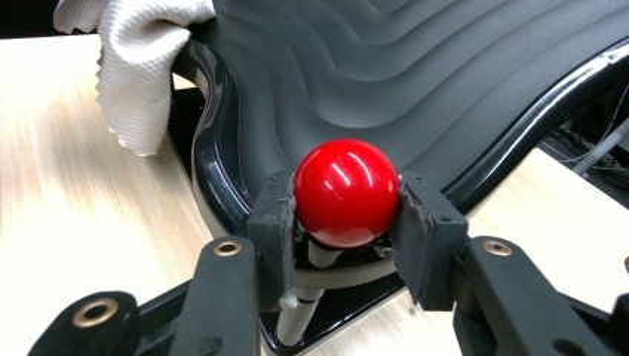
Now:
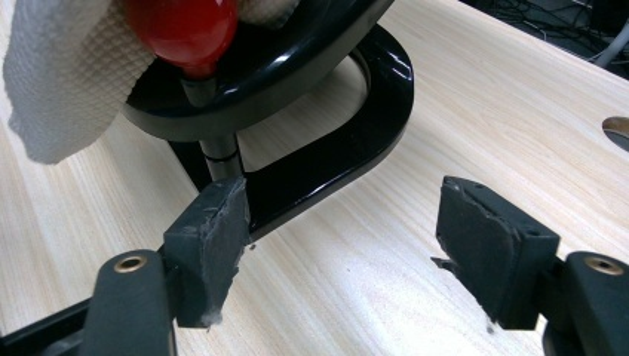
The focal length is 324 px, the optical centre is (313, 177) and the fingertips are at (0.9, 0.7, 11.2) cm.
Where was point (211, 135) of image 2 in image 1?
[312, 286]
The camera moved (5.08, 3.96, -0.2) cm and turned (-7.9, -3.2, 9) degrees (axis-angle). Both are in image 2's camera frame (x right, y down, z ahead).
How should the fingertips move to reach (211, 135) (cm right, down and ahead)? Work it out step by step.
Same point in image 1: (312, 286)
Lens distortion: small
Corrected for the turn = (312, 286) rotated by (7.9, 3.2, -9) degrees = (343, 236)
Shift in x = 343 − 211 = 132 px
Pixels from centre = 343 − 313 = 30 px
Depth = (focal length × move right − pixels from centre × move ahead) ÷ shift = (324 × 5.08 − 30 × (-0.2)) ÷ 132 = (1645.92 − (-6)) ÷ 132 = 1651.92 ÷ 132 = 12.5 cm
Right of the camera = (x − centre x) × depth ÷ focal length = (211 − 313) × 12.5 ÷ 324 = -3.9 cm
Down from the camera = (y − centre y) × depth ÷ focal length = (135 − 177) × 12.5 ÷ 324 = -1.6 cm
Offset = (right, down, depth) − fingertips = (-3.9, -1.6, 12.5) − (0.9, 0.7, 11.2) = (-4.8, -2.3, 1.3) cm
Would closing now pinch that exact spot? no
